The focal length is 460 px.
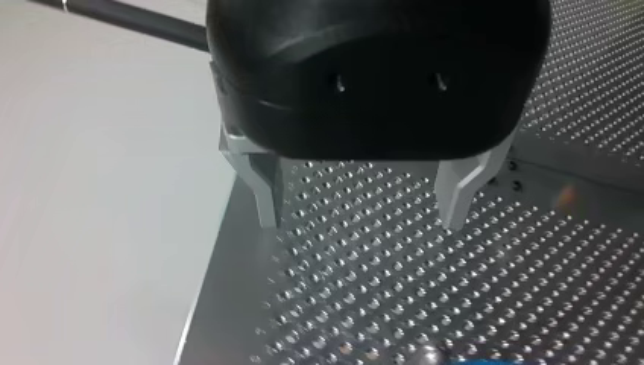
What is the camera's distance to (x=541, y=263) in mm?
440

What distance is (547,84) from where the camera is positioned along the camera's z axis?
0.651m

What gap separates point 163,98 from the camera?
484 millimetres

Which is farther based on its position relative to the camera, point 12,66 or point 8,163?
point 12,66

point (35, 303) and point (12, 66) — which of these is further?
point (12, 66)

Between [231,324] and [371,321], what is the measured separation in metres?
0.106

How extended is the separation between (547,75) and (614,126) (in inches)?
4.52

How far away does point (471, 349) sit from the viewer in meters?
0.368

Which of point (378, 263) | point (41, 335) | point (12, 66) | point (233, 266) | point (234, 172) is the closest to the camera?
point (41, 335)

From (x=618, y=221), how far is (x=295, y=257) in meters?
0.369

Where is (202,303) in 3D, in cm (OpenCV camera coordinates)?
(-9.0, 7.7, 33.5)

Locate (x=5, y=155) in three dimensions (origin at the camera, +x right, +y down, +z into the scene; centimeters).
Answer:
(-26.9, -3.4, 38.7)

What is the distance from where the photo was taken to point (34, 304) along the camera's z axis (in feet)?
1.017

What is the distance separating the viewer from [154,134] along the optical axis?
0.445 meters

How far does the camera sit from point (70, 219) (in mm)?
360

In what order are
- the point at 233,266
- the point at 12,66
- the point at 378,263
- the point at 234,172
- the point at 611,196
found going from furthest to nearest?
1. the point at 611,196
2. the point at 12,66
3. the point at 234,172
4. the point at 378,263
5. the point at 233,266

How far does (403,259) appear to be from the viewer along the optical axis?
1.331ft

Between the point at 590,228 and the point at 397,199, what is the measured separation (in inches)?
8.44

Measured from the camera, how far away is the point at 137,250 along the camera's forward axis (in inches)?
13.98

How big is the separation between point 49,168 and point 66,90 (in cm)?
10.8

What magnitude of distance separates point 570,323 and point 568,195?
0.540 ft

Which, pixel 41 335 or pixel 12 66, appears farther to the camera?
pixel 12 66

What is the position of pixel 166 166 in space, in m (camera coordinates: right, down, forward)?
(-0.146, -0.028, 0.421)
